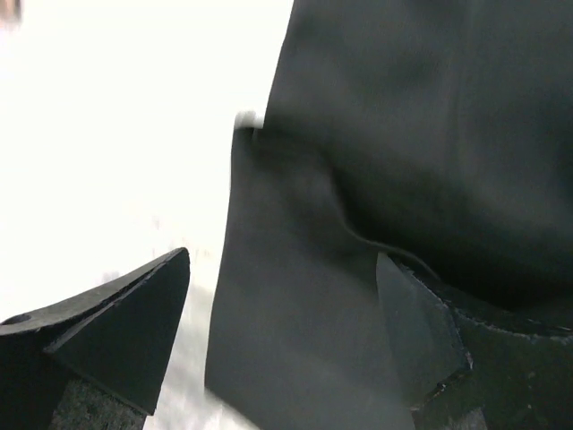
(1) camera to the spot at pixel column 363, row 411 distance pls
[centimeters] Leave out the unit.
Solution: 17.8
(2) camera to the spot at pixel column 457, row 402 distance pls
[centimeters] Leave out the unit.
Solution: 7.4
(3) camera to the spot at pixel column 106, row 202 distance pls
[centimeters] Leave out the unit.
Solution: 26.2
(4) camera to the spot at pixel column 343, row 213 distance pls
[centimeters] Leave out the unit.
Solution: 15.4
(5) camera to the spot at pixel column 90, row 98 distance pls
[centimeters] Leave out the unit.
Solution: 24.0
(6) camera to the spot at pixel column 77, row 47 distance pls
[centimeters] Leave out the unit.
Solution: 23.2
